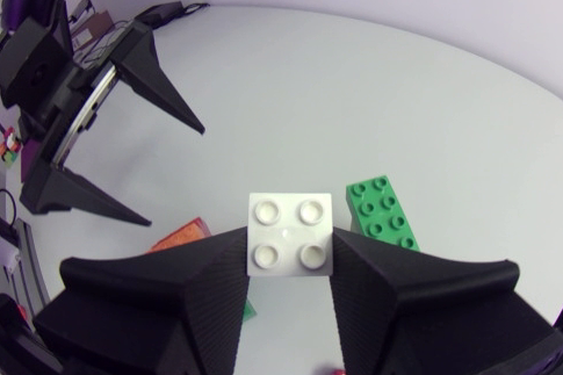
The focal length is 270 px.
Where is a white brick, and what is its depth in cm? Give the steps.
Position in the image: (289, 218)
Edges: (289, 193), (289, 275)
Apparent size = 275 - 193 = 82 px
Physical size ≈ 3.1 cm
Distance from the camera = focal length * physical size / apparent size = 270 * 3.1 / 82 = 10.2 cm
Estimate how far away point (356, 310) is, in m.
0.064
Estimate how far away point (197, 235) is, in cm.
22.6
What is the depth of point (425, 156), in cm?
31.1
